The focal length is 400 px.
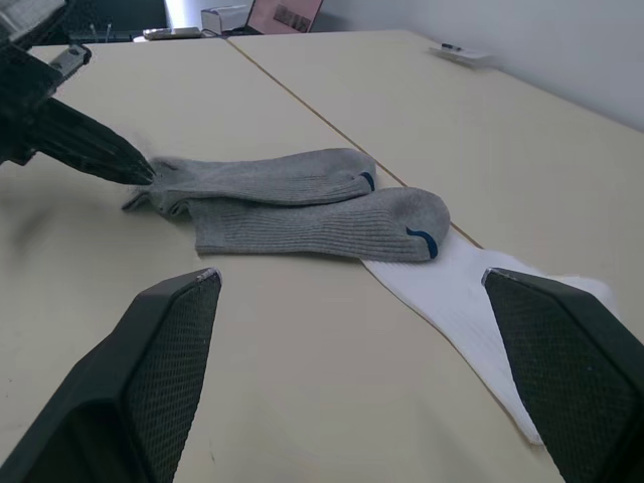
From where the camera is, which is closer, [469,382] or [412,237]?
[469,382]

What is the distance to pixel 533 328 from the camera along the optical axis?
0.263 feet

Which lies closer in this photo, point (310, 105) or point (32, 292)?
point (32, 292)

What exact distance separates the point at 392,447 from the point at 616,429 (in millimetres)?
131

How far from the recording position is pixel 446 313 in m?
0.237

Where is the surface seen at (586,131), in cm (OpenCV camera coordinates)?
(34.9, -14.5, 50.2)

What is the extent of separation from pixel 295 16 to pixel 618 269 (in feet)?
3.301

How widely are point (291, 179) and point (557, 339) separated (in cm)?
26.5

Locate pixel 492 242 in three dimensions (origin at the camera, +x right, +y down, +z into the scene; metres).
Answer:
(0.130, 0.000, 0.293)

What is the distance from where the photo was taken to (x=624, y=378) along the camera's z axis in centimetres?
5.8

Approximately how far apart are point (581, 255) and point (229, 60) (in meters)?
0.514

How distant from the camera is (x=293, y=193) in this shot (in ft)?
1.004

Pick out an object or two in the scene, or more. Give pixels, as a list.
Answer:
- white sock (473, 303)

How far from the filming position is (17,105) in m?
0.219

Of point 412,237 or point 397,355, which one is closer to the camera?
point 397,355

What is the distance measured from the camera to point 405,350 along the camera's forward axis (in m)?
0.214

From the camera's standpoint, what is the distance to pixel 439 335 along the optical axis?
22.5cm

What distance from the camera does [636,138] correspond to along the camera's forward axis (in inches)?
19.79
